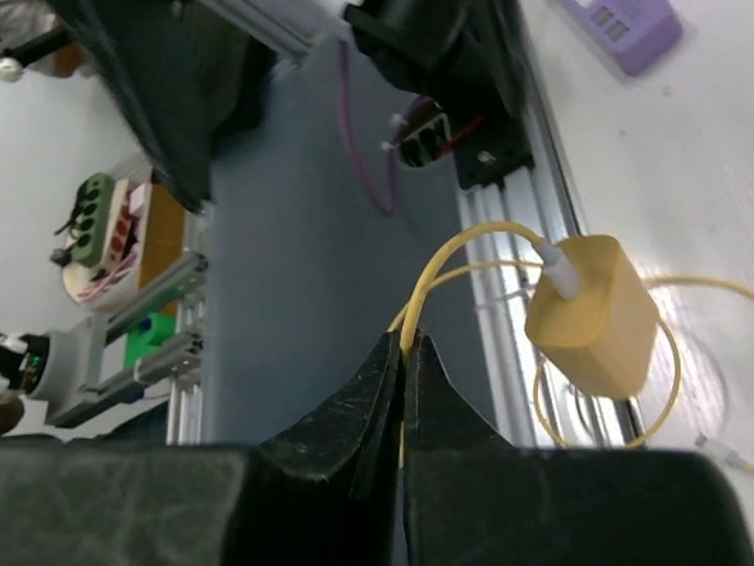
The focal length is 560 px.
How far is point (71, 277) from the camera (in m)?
1.262
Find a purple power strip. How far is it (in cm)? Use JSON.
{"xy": [634, 23], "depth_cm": 39.5}
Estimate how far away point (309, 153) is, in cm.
69.0
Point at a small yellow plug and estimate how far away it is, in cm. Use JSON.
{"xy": [596, 333], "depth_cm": 16.7}
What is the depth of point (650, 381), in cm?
34.5
